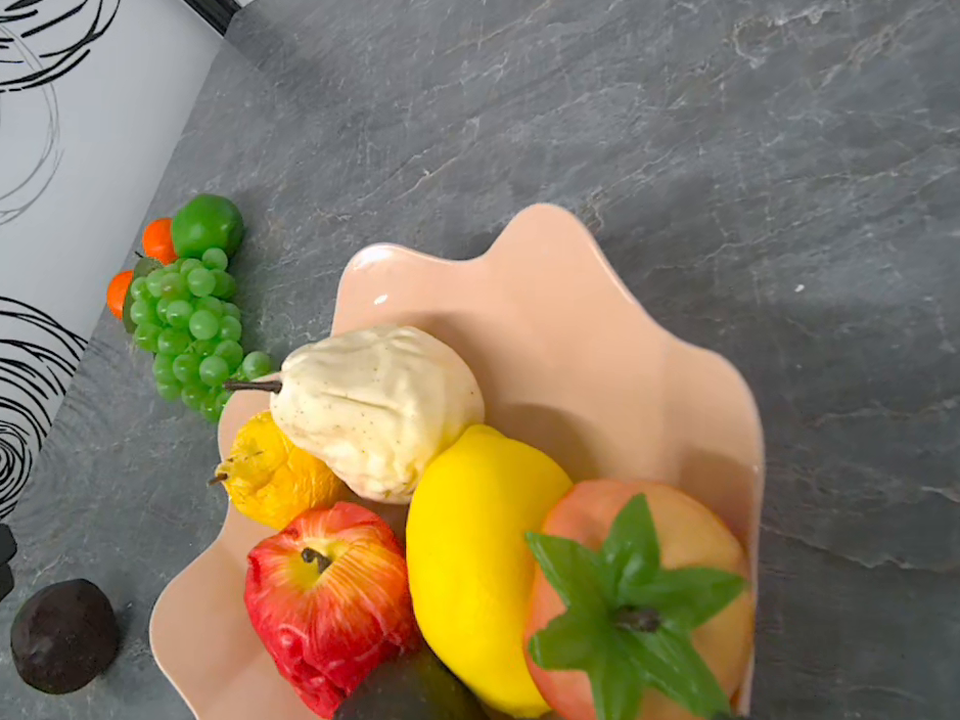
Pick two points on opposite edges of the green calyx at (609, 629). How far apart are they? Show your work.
True size: about 4.5 cm
Opposite edges: (534, 660), (740, 576)
Size in pixels = sqrt((740 - 534)^2 + (660 - 576)^2) = 222 px
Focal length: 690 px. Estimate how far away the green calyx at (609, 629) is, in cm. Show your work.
Distance = focal length * true size / size in pixels = 690 * 4.5 / 222 = 14.0 cm
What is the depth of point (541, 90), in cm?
37.7
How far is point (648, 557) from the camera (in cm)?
14.5
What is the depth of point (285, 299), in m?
0.469
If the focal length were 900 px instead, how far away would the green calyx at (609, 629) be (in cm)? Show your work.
Distance = focal length * true size / size in pixels = 900 * 4.5 / 222 = 18.2 cm
